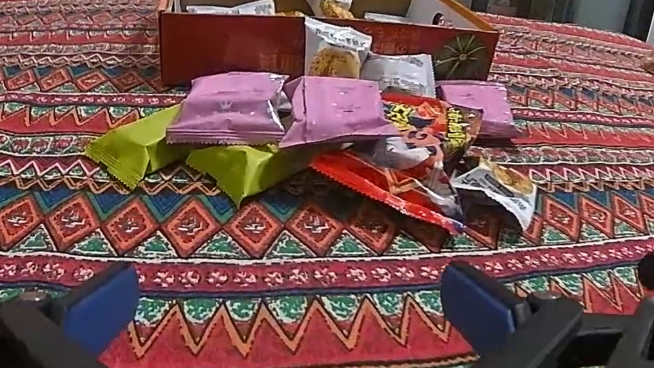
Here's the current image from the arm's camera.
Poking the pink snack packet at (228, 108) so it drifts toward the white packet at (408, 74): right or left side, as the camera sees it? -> left
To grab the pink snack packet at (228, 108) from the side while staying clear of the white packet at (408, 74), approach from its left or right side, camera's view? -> left
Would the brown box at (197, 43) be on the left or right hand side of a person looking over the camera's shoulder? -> left
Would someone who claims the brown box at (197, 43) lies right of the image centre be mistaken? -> yes
